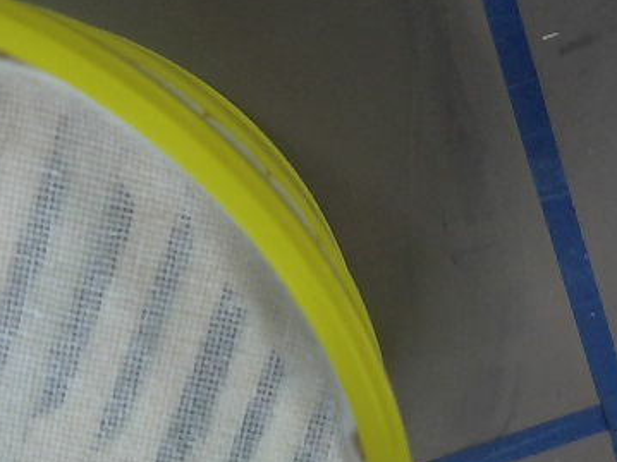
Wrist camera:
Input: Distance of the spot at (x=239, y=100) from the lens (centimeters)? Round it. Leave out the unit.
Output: 24
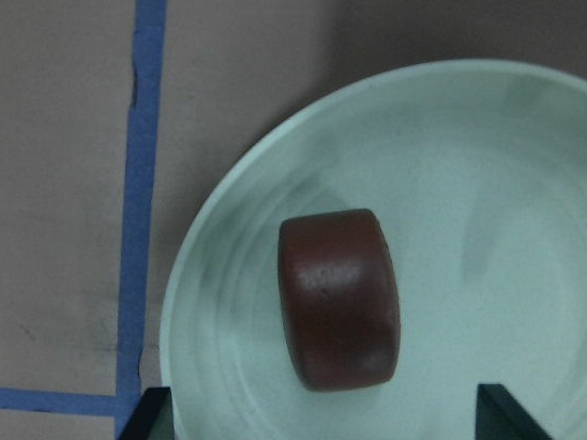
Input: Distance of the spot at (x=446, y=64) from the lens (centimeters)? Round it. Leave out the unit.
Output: 15
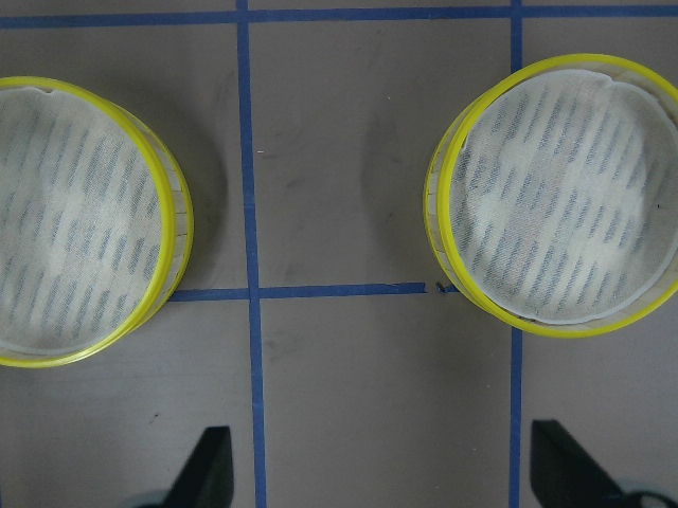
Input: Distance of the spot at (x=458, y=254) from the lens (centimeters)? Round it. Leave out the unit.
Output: 37
